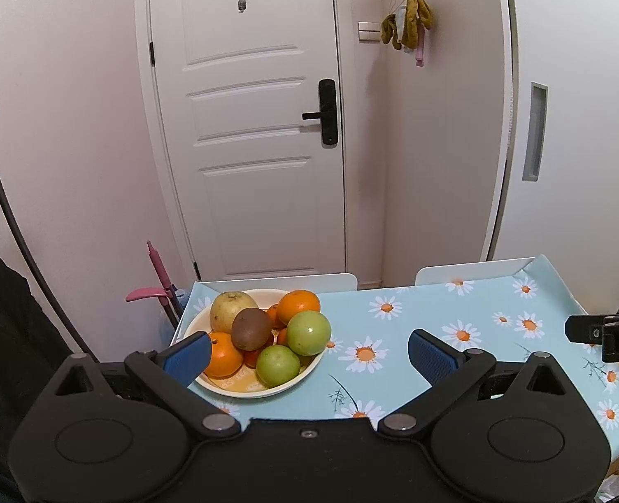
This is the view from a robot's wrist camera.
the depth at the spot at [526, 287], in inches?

19.1 in

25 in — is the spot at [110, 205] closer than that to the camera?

no

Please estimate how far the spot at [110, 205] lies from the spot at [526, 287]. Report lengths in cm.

120.3 cm

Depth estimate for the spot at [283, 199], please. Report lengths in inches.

53.1 in

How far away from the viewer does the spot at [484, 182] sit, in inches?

21.4 in

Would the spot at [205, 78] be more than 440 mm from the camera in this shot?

yes

